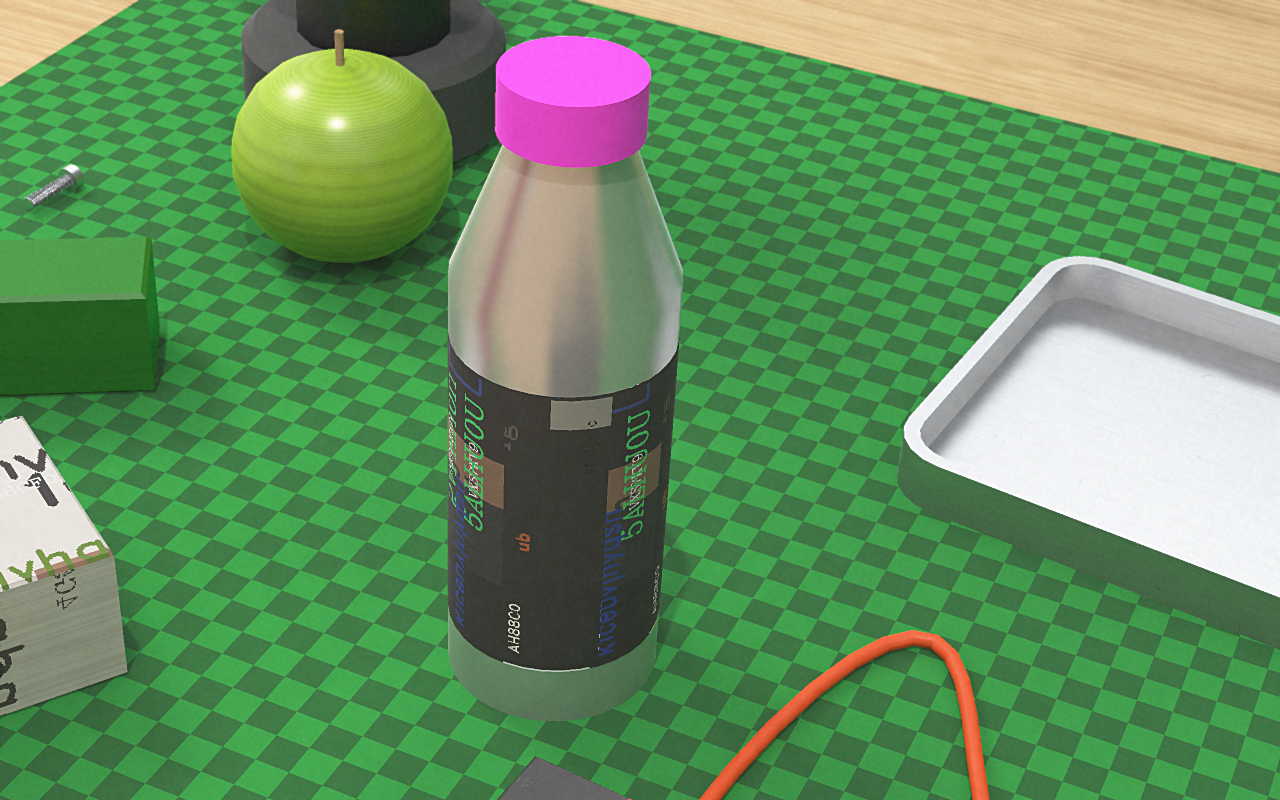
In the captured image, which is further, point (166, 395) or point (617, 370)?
point (166, 395)

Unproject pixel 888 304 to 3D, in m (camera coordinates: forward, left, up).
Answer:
(0.636, -0.073, 0.028)

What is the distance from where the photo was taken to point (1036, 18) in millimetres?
2379

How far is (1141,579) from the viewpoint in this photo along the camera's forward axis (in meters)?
0.530

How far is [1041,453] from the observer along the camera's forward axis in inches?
22.59

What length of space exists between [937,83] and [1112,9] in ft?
0.974

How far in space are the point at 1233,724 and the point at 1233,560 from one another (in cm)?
5.7

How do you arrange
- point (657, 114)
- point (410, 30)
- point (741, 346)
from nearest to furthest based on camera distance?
point (741, 346) → point (410, 30) → point (657, 114)

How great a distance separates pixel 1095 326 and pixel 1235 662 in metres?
0.140

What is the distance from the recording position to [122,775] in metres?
0.466

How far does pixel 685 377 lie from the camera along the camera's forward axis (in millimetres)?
599

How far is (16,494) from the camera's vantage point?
48.5cm

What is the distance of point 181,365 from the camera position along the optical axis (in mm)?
592

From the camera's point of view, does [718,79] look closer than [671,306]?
No

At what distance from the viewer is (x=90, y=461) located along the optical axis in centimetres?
55.5

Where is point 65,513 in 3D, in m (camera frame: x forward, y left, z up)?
(0.481, 0.128, -0.025)

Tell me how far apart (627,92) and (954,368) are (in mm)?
198

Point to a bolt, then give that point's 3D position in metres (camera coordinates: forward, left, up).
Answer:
(64,181), at (0.659, 0.175, 0.066)
